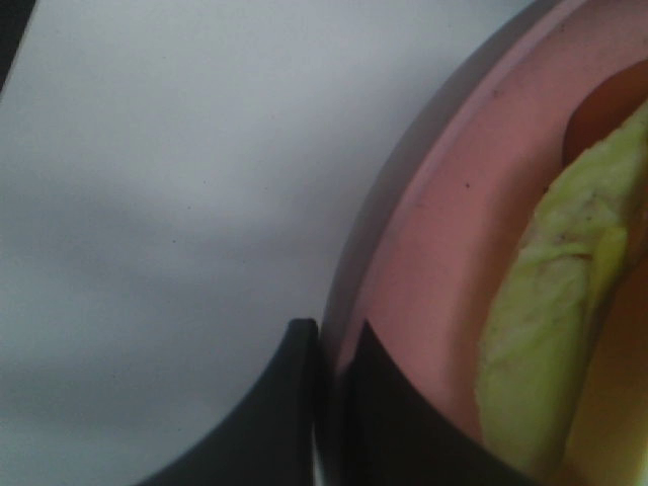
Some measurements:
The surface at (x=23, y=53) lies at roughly 17.0cm from the camera.
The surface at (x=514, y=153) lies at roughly 11.9cm from the camera.
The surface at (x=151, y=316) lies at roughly 20.9cm from the camera.
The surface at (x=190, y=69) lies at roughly 19.0cm from the camera.
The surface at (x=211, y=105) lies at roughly 19.5cm from the camera.
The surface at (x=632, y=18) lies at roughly 11.4cm from the camera.
